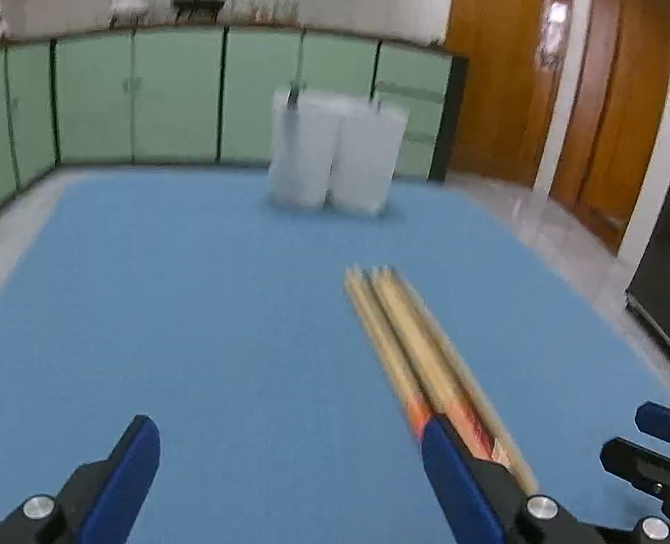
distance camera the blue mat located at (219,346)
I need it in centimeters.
~27.6 centimeters.
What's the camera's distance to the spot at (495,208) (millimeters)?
~2330 millimeters.
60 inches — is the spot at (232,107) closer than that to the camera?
No.
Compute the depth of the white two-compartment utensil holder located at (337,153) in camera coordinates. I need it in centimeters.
~48.6 centimeters.
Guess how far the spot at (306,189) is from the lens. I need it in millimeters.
~492 millimeters.
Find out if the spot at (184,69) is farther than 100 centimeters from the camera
Yes.
